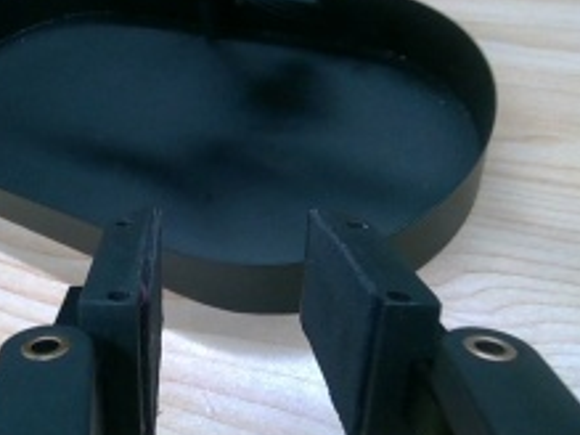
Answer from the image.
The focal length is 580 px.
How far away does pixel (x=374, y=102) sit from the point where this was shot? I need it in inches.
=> 10.1 inches.
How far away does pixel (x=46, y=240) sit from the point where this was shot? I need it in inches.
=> 9.0 inches.
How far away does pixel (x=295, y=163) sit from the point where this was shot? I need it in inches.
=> 9.3 inches.
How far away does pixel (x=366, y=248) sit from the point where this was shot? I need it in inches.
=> 3.6 inches.
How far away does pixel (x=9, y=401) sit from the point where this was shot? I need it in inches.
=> 2.2 inches.
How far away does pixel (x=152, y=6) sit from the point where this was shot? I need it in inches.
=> 12.6 inches.
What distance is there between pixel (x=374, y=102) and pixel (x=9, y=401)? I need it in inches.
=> 8.7 inches.
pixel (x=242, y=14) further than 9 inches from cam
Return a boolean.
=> True
